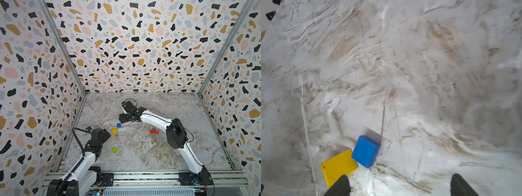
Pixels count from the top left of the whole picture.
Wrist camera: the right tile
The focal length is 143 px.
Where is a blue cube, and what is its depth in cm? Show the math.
Location: (365, 151)
Edges: (355, 147), (376, 156)
Span in the image = √((376 - 355)² + (156 - 147)²) = 23 px
Actual span ≈ 3.2 cm
Depth = focal length · actual span / span in the image = 143 · 3.2 / 23 = 19.9 cm
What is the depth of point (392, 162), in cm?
19.5
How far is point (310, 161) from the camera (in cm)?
23.1
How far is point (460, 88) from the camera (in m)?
0.186
